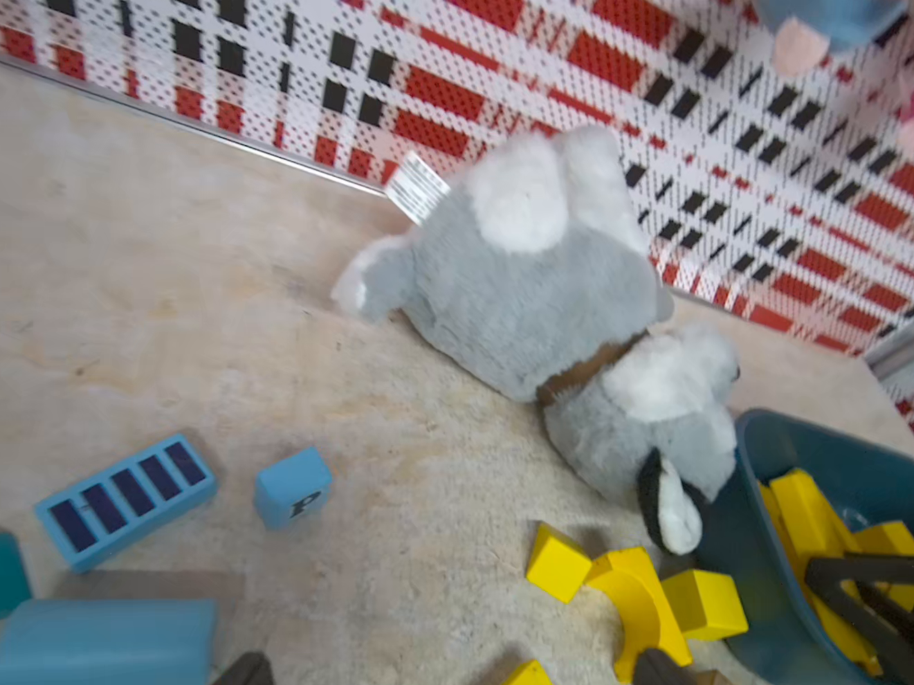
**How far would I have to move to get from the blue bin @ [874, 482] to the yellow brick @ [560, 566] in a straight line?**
12.4 in

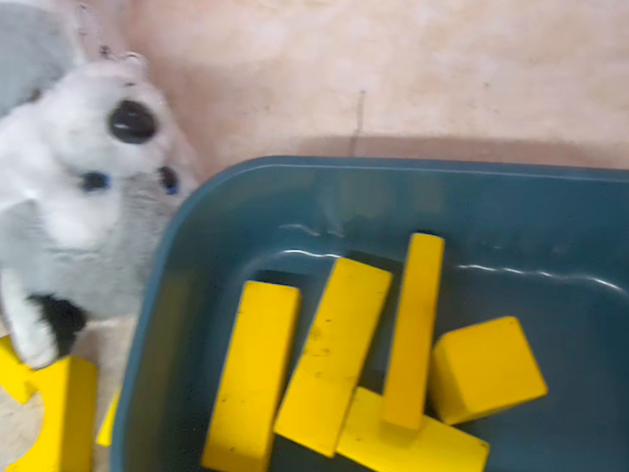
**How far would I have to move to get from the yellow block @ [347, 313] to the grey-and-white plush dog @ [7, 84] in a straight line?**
7.6 in

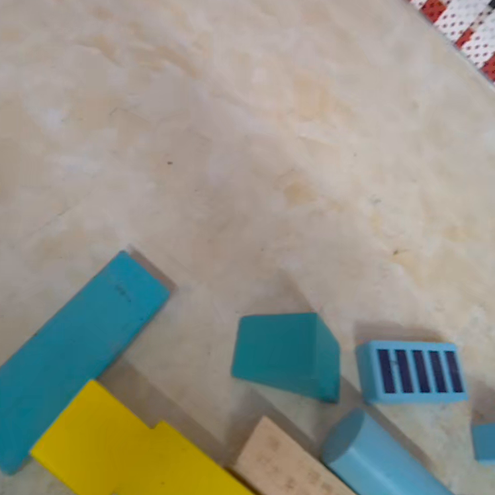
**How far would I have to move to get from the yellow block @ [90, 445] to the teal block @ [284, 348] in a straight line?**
3.6 in

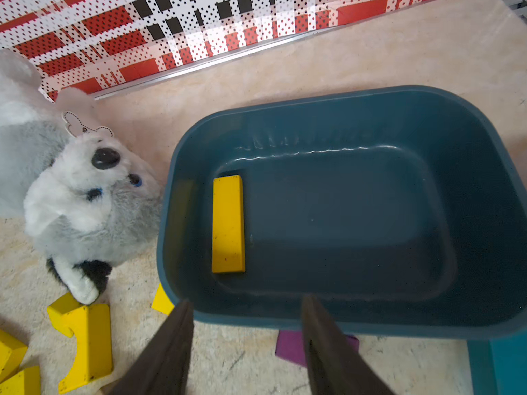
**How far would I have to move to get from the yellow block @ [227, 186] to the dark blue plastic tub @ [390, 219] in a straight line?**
6.1 in

